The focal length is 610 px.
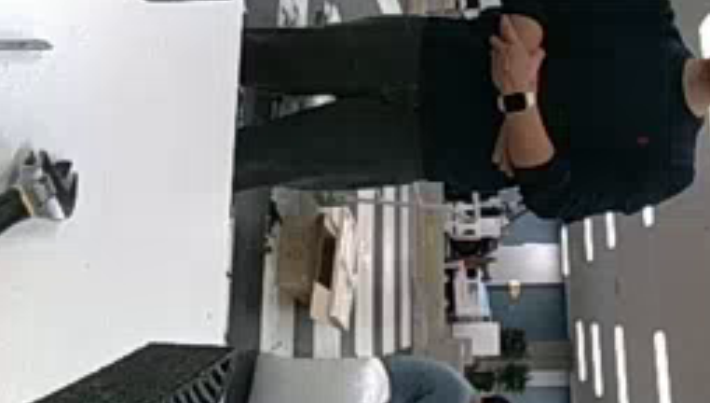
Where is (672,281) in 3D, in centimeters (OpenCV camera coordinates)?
(315.8, 81.0, 567.6)

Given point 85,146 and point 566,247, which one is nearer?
point 85,146

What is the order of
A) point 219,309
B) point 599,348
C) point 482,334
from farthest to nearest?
1. point 482,334
2. point 599,348
3. point 219,309

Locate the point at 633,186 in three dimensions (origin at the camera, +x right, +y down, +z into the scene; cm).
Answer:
(54.8, -2.9, 112.7)

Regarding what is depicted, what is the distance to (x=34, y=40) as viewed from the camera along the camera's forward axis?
420 millimetres

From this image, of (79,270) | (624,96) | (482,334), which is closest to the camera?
(79,270)

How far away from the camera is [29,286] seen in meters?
0.422

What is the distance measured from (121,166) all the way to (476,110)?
31.22 inches

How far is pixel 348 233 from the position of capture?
3.378 metres

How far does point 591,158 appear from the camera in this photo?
1.117 metres

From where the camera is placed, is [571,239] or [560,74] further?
[571,239]

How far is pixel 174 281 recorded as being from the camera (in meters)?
0.587

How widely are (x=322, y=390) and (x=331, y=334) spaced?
123.7 cm

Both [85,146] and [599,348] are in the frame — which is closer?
[85,146]

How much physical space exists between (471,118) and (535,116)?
0.492 feet

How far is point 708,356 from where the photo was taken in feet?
15.372

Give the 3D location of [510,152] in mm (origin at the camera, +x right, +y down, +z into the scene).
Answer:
(294, -92, 1115)

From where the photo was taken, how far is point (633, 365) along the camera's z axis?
23.976 feet

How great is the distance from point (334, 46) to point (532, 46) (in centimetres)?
40.9

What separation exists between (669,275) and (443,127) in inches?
220.86

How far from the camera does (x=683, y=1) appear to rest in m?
4.970

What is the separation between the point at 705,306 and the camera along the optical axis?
474.0cm

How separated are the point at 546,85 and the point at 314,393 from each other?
176.0cm
